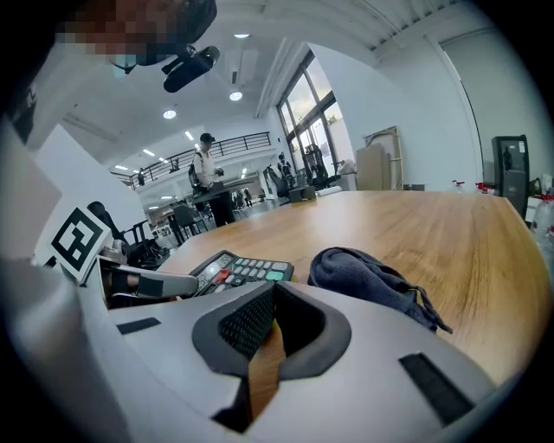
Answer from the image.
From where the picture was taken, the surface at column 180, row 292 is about 124mm away.
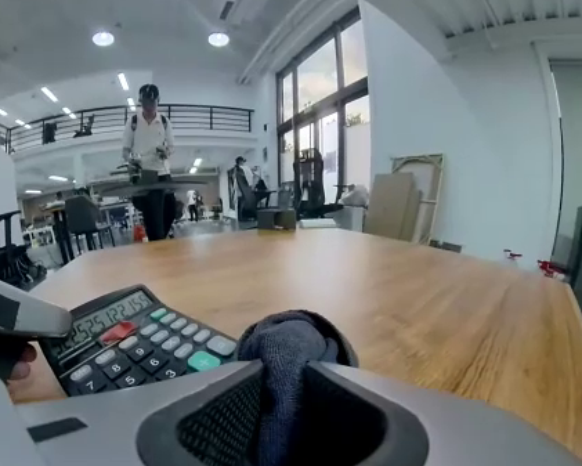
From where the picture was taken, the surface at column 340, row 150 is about 3685mm away.
